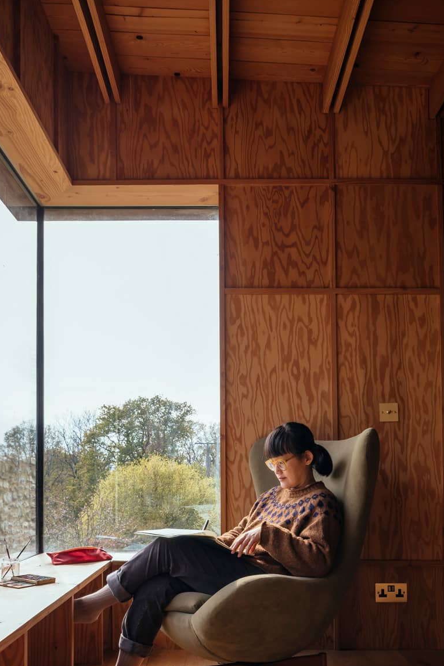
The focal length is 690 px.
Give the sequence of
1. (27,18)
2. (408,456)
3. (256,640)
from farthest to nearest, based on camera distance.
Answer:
(408,456) → (27,18) → (256,640)

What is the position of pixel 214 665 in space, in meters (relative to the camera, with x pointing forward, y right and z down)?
(2.81, -0.03, 1.39)

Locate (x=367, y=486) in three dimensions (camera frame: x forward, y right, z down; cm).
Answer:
(275, 59, 62)

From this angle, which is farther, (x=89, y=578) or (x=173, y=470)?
(x=173, y=470)

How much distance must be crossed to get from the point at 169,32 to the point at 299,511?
2324mm

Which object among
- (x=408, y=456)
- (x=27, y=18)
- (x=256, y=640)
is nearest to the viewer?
(x=256, y=640)

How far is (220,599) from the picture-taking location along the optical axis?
2.37m

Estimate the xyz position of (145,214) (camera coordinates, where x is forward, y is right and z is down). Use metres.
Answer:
(3.98, -0.44, -0.68)

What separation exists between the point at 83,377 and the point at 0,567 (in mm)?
1204

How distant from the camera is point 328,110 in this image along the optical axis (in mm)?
3707

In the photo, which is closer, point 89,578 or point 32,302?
point 89,578

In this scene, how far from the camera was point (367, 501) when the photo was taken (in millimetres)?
2744

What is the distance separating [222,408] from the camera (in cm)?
351

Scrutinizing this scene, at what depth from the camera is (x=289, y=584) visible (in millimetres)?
2455

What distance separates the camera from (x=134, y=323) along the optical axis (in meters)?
3.90

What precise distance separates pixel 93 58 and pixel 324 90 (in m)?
1.22

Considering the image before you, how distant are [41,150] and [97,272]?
2.78 feet

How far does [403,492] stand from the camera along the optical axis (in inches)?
136

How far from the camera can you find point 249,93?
377 cm

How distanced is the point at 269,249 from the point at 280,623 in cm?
191

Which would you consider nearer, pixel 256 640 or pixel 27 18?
pixel 256 640

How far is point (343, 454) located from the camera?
3016 mm

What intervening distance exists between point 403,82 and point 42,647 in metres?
3.23
